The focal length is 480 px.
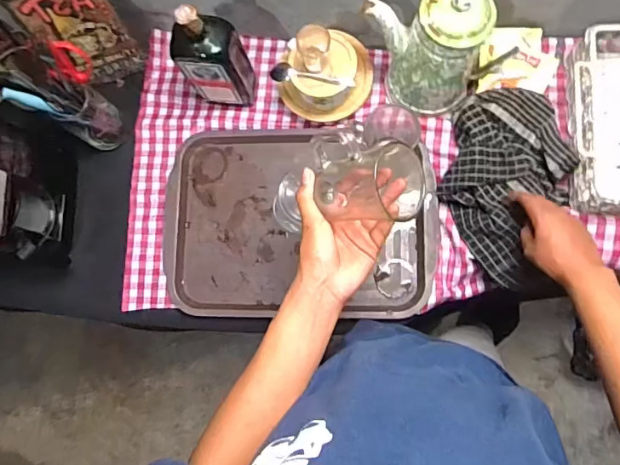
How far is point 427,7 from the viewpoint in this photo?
1.995 feet

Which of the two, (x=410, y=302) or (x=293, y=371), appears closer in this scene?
(x=293, y=371)

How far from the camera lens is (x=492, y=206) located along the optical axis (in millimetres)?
697

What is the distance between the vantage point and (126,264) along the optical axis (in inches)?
31.55

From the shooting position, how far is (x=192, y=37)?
0.652 metres

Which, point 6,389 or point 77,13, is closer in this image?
point 77,13

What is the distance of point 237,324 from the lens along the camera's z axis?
782 millimetres

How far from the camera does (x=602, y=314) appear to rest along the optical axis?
1.661 feet

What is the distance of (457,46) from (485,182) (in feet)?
0.678

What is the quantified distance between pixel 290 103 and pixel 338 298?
1.391 ft

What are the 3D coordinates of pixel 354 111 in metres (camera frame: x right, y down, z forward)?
(0.074, -0.200, 0.784)

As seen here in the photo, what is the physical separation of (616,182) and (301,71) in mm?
508

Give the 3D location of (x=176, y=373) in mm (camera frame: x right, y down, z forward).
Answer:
(-413, 438, 1482)

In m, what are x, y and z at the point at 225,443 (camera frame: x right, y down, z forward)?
(-0.078, 0.194, 0.440)

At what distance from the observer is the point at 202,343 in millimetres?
1466

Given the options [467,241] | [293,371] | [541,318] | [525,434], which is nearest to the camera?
[525,434]

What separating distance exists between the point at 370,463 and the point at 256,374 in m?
0.190

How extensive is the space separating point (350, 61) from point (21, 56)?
45.4 centimetres

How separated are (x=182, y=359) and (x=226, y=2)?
1080mm

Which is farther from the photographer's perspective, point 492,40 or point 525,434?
point 492,40

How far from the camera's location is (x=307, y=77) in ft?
2.324

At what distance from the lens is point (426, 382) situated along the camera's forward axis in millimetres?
419

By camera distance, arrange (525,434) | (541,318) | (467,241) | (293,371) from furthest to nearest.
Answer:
(541,318)
(467,241)
(293,371)
(525,434)
